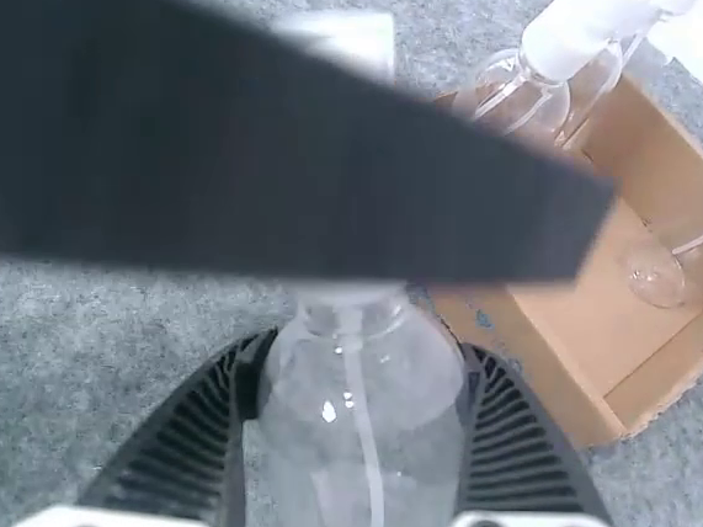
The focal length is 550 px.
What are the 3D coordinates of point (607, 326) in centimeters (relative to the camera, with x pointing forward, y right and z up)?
(28.0, 13.0, -3.2)

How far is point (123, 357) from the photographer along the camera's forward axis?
0.723 ft

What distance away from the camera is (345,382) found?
10.9 cm

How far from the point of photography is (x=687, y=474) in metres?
0.257

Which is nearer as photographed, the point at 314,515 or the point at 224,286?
the point at 314,515

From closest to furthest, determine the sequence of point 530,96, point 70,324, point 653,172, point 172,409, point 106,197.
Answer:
point 106,197, point 172,409, point 530,96, point 70,324, point 653,172

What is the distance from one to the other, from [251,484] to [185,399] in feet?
0.404

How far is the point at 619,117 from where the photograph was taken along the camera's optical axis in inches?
11.68

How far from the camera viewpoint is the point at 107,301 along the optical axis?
0.229 metres

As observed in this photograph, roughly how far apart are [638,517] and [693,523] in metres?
0.029

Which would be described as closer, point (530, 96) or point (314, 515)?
point (314, 515)

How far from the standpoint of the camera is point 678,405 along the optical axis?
273 mm

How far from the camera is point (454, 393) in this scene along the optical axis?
0.115 metres

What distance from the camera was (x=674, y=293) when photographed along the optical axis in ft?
0.987

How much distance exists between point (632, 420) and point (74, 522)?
0.192 metres

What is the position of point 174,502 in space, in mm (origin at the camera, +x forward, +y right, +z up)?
(82, -26, -35)

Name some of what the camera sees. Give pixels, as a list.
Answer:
- dark band (271, 169)
